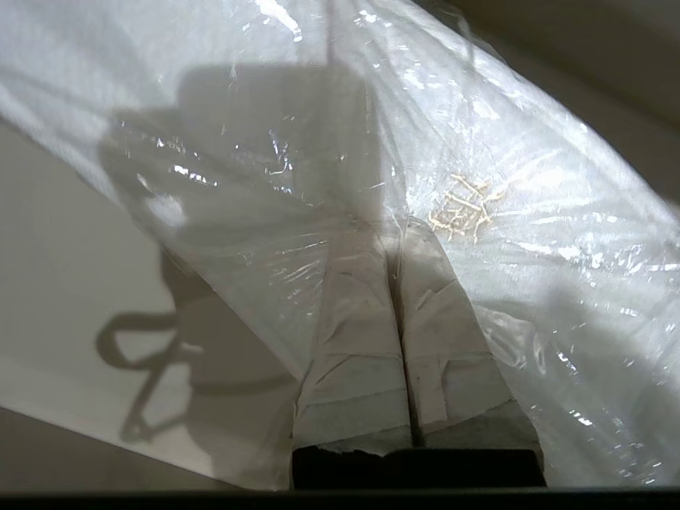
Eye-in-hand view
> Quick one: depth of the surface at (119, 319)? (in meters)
0.21 m
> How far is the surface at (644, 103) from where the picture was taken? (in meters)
0.20 m
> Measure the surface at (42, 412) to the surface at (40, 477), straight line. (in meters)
0.03 m
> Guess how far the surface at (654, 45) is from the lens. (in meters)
0.18 m
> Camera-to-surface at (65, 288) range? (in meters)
0.20 m
